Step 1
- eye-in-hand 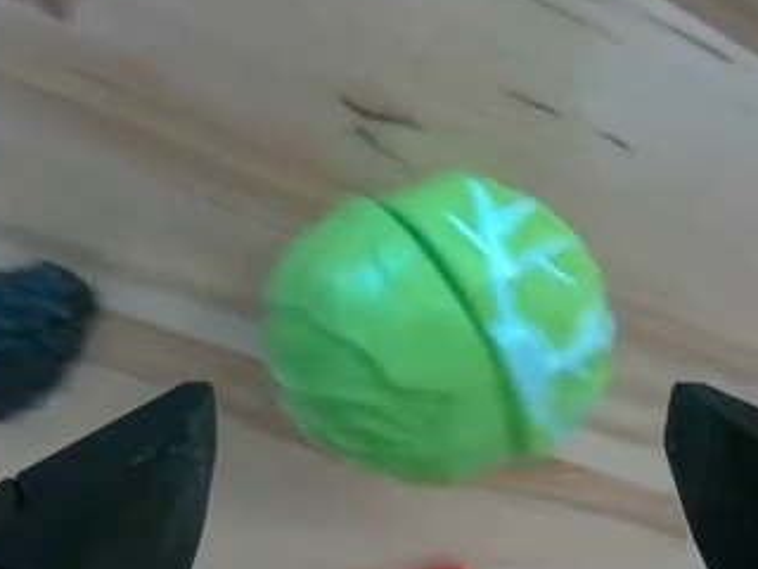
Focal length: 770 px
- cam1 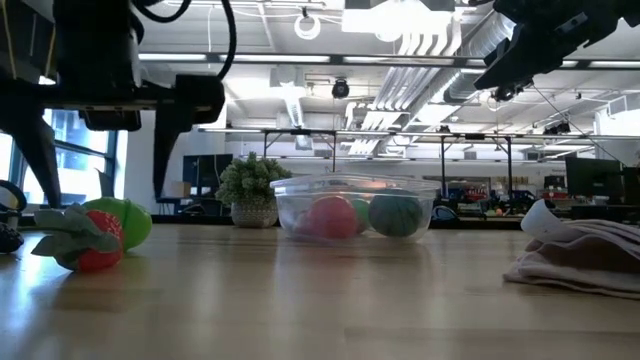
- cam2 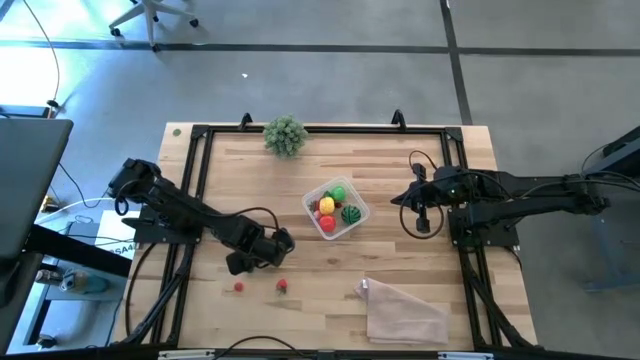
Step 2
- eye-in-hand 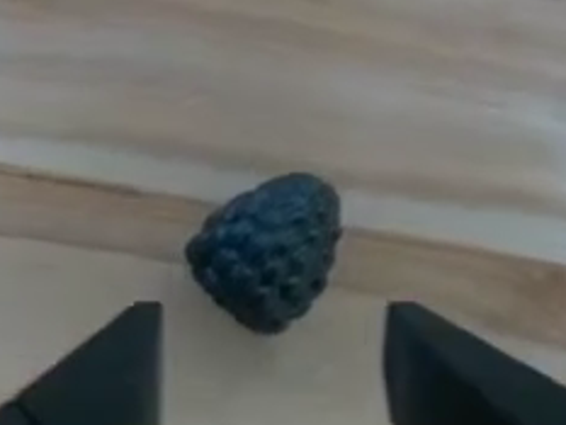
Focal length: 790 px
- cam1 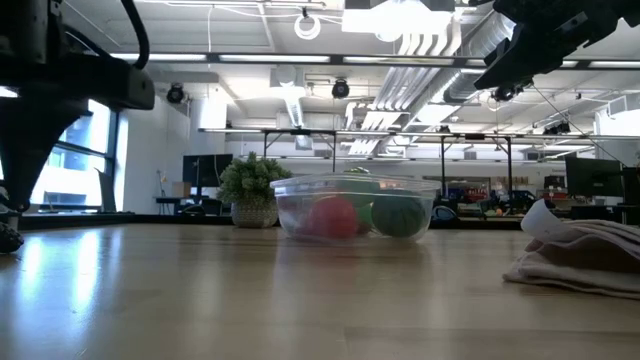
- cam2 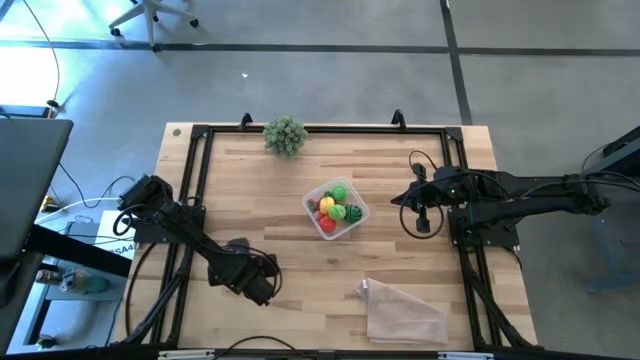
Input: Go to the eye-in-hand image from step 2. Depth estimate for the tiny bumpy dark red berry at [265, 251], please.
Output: 12.3 cm.
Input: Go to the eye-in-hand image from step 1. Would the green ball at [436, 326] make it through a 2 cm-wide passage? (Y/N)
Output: N.
